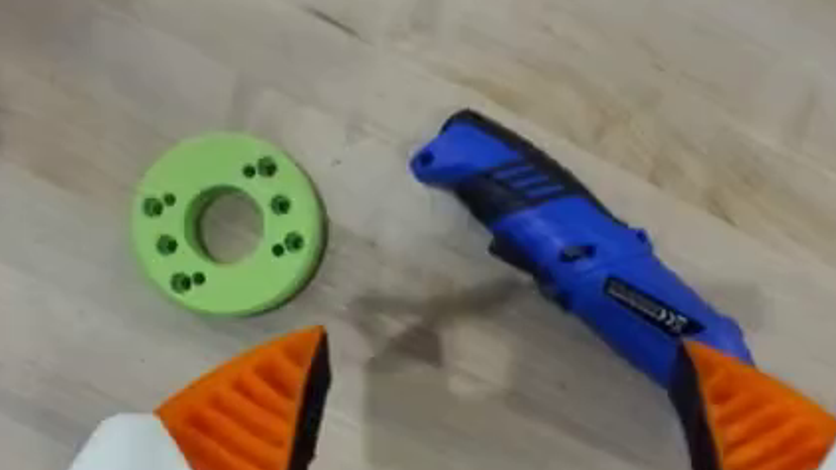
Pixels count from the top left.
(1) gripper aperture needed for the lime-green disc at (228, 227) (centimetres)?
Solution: 7.9 cm.
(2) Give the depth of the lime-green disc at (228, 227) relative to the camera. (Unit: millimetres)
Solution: 329 mm.
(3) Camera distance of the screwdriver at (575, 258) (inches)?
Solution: 11.7 in.
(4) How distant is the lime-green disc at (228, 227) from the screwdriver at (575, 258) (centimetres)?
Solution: 15.8 cm.
